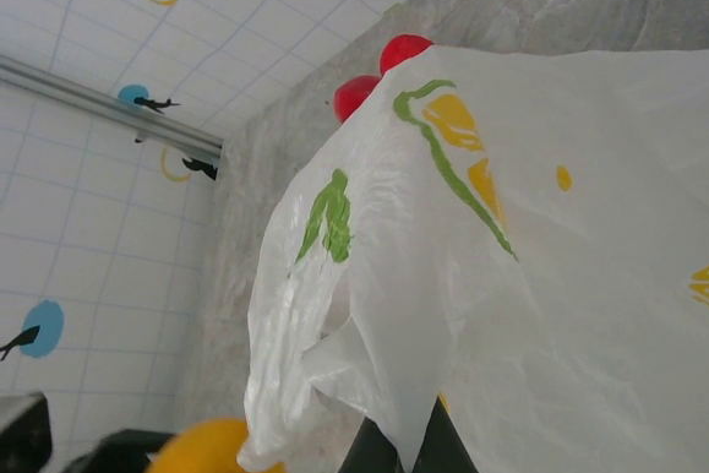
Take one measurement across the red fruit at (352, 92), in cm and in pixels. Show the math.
Physical size ~ 4.7 cm
Edge pixels: (334, 111), (369, 76)
Size in pixels = sqrt((369 - 334)**2 + (111 - 76)**2) = 49 px
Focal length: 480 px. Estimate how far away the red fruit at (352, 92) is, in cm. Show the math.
Distance = focal length * physical size / size in pixels = 480 * 4.7 / 49 = 46.0 cm
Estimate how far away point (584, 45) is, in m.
0.35
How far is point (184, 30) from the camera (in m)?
0.65
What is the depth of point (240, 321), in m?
0.65
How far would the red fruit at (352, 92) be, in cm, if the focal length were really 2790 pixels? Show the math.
Distance = focal length * physical size / size in pixels = 2790 * 4.7 / 49 = 267.6 cm
